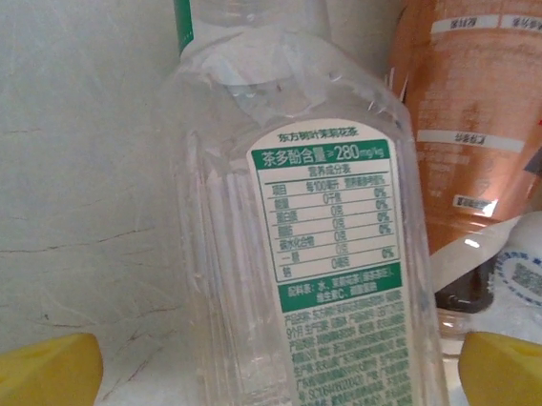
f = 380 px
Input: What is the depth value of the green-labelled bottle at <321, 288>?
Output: 6.9 centimeters.
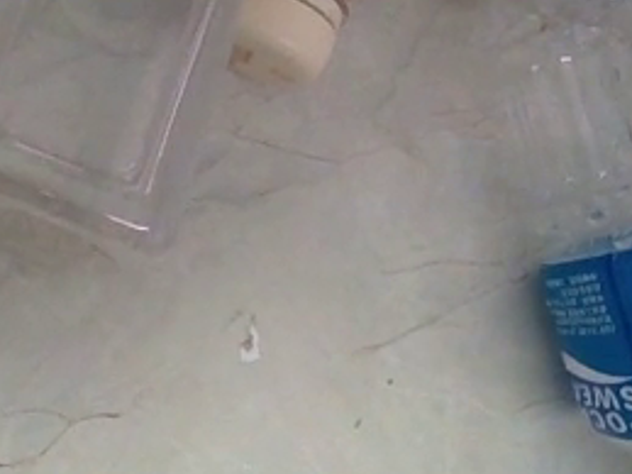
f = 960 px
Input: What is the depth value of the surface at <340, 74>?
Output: 26.2 centimeters.
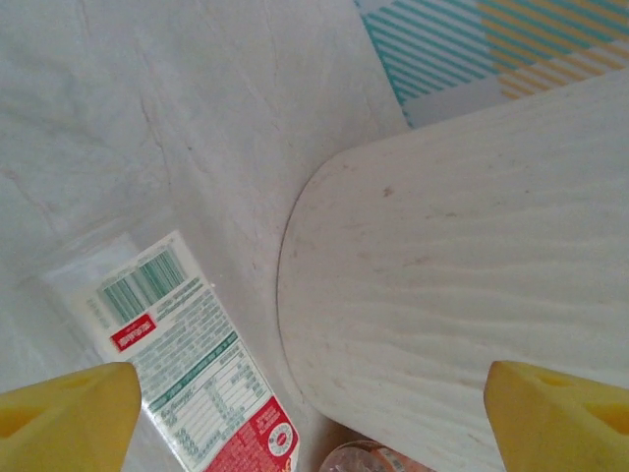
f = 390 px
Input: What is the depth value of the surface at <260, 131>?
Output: 23.3 centimeters.
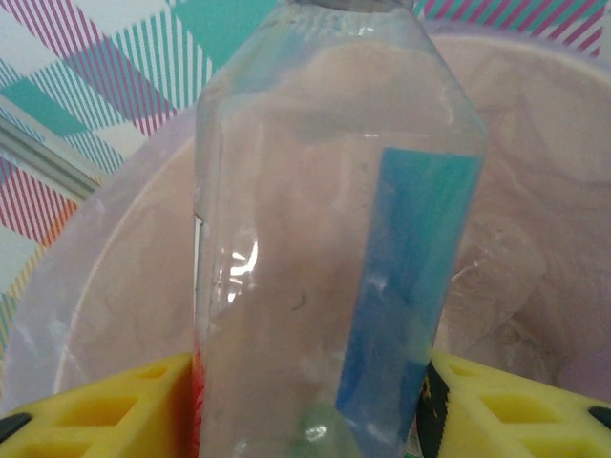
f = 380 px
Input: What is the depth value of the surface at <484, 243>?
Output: 27.4 centimeters.
